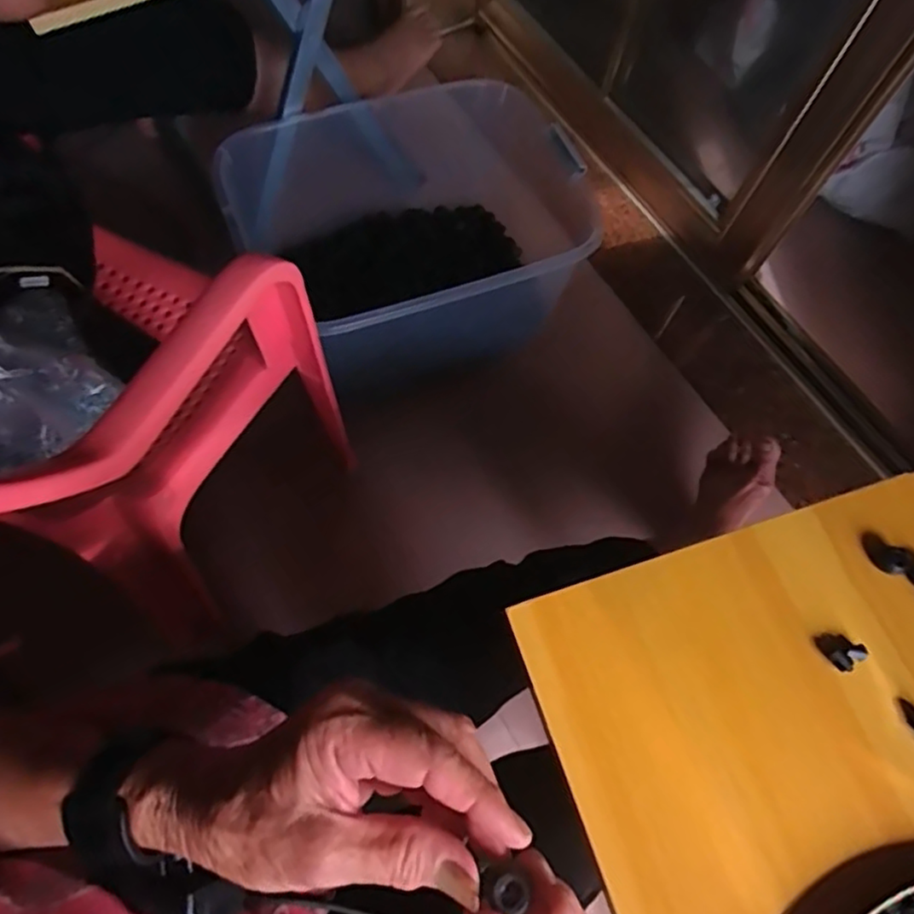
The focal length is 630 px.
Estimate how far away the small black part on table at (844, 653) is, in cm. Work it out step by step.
Edge pixels: (818, 635), (852, 671)
Real span ≈ 3.0 cm
Span in pixels = √((852 − 818)² + (671 − 635)²) = 50 px
Depth = focal length × real span ÷ span in pixels = 630 × 3.0 ÷ 50 = 37.8 cm
